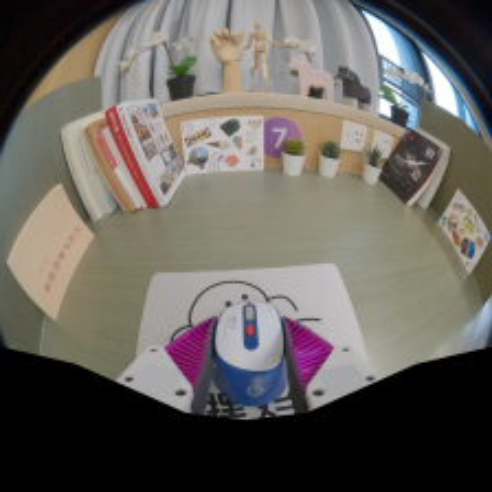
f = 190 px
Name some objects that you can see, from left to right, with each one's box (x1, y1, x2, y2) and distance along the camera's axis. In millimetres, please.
1. red and white book: [99, 127, 147, 211]; 253 mm
2. red and white book: [105, 99, 187, 209]; 279 mm
3. white mouse pad: [136, 264, 367, 417]; 221 mm
4. white sticker sheet: [180, 116, 264, 174]; 439 mm
5. small potted succulent: [283, 138, 305, 176]; 425 mm
6. small potted succulent: [318, 141, 340, 178]; 428 mm
7. small potted succulent: [362, 145, 382, 185]; 429 mm

